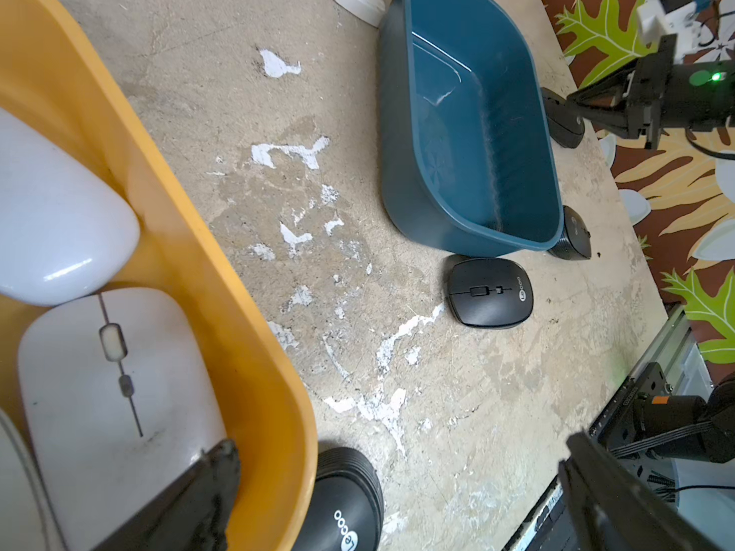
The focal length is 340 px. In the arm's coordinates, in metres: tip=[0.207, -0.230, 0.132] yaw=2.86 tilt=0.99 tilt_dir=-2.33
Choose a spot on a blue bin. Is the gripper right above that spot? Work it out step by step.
Blue bin: pixel (470, 188)
Going straight down, the gripper lands at: (283, 432)
Gap right in the image ≈ 0.158 m
Gap up in the image ≈ 0.204 m
Image right, in the arm's axes = (cos(yaw), sin(yaw)) = (cos(2.86), sin(2.86)) = (-0.961, 0.278)
Image up, in the arm's axes = (-sin(yaw), cos(yaw)) = (-0.278, -0.961)
Move = gap right · image right + gap up · image up = 0.158 · (-0.961, 0.278) + 0.204 · (-0.278, -0.961) = (-0.209, -0.152) m
Goal = tip + move = (0.207, -0.230) + (-0.209, -0.152) = (-0.002, -0.382) m
Distance to move = √((-0.209)² + (-0.152)²) = 0.258 m
Lined up (within 0.02 m)? 0.258 ≥ 0.02, so no
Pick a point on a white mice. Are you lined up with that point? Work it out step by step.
White mice: pixel (123, 417)
Going straight down, the gripper lands at: (283, 432)
Gap right in the image ≈ -0.071 m
Gap up in the image ≈ 0.010 m
Image right, in the arm's axes = (cos(yaw), sin(yaw)) = (cos(2.86), sin(2.86)) = (-0.961, 0.278)
Image up, in the arm's axes = (-sin(yaw), cos(yaw)) = (-0.278, -0.961)
Move = gap right · image right + gap up · image up = -0.071 · (-0.961, 0.278) + 0.010 · (-0.278, -0.961) = (0.065, -0.029) m
Goal = tip + move = (0.207, -0.230) + (0.065, -0.029) = (0.272, -0.259) m
Distance to move = √(0.065² + (-0.029)²) = 0.071 m
Lined up (within 0.02 m)? 0.071 ≥ 0.02, so no
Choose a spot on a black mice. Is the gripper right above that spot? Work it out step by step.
Black mice: pixel (487, 284)
Going straight down, the gripper lands at: (283, 432)
Gap right in the image ≈ 0.147 m
Gap up in the image ≈ 0.102 m
Image right, in the arm's axes = (cos(yaw), sin(yaw)) = (cos(2.86), sin(2.86)) = (-0.961, 0.278)
Image up, in the arm's axes = (-sin(yaw), cos(yaw)) = (-0.278, -0.961)
Move = gap right · image right + gap up · image up = 0.147 · (-0.961, 0.278) + 0.102 · (-0.278, -0.961) = (-0.170, -0.057) m
Goal = tip + move = (0.207, -0.230) + (-0.170, -0.057) = (0.037, -0.287) m
Distance to move = √((-0.170)² + (-0.057)²) = 0.179 m
Lined up (within 0.02 m)? 0.179 ≥ 0.02, so no
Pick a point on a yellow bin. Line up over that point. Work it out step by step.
Yellow bin: pixel (10, 44)
Going straight down, the gripper lands at: (283, 432)
Gap right in the image ≈ -0.139 m
Gap up in the image ≈ 0.144 m
Image right, in the arm's axes = (cos(yaw), sin(yaw)) = (cos(2.86), sin(2.86)) = (-0.961, 0.278)
Image up, in the arm's axes = (-sin(yaw), cos(yaw)) = (-0.278, -0.961)
Move = gap right · image right + gap up · image up = -0.139 · (-0.961, 0.278) + 0.144 · (-0.278, -0.961) = (0.094, -0.177) m
Goal = tip + move = (0.207, -0.230) + (0.094, -0.177) = (0.301, -0.407) m
Distance to move = √(0.094² + (-0.177)²) = 0.200 m
Already lined up (within 0.02 m)? 0.200 ≥ 0.02, so no
